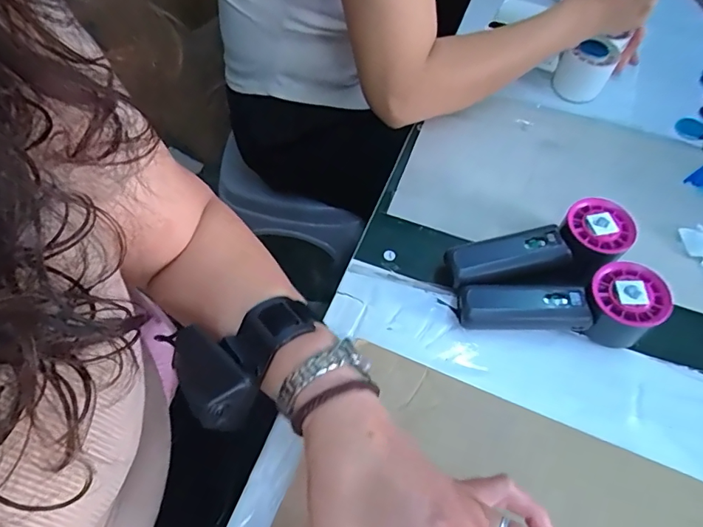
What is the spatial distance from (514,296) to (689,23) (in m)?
0.553

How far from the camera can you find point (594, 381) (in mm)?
395

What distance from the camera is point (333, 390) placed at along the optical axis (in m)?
0.267

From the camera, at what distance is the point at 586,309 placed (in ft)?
1.279

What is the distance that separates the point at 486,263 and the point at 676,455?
7.92 inches

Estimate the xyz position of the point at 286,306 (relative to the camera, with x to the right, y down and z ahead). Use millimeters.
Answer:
(-41, 27, 302)

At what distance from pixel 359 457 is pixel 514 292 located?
21.3 centimetres

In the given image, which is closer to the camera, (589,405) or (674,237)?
(589,405)

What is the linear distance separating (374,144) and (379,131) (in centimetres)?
2.1

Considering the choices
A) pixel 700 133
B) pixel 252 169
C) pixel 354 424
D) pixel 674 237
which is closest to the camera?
pixel 354 424

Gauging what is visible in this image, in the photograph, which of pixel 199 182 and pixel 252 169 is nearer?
pixel 199 182

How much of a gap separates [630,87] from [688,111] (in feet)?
0.238

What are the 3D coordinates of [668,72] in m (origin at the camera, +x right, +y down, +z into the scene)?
(0.391, -0.235, 0.593)

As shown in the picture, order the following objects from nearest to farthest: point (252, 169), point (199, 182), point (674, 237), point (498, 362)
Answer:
point (199, 182), point (498, 362), point (674, 237), point (252, 169)

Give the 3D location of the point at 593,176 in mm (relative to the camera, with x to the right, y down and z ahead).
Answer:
(259, -93, 516)

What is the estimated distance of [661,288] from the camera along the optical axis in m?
0.380

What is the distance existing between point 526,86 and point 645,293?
1.018ft

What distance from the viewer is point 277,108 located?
669mm

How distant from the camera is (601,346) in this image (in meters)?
0.408

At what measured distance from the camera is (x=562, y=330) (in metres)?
0.408

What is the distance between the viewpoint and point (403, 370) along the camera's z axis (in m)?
0.387

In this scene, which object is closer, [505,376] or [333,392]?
[333,392]

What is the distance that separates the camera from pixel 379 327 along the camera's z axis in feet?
1.357
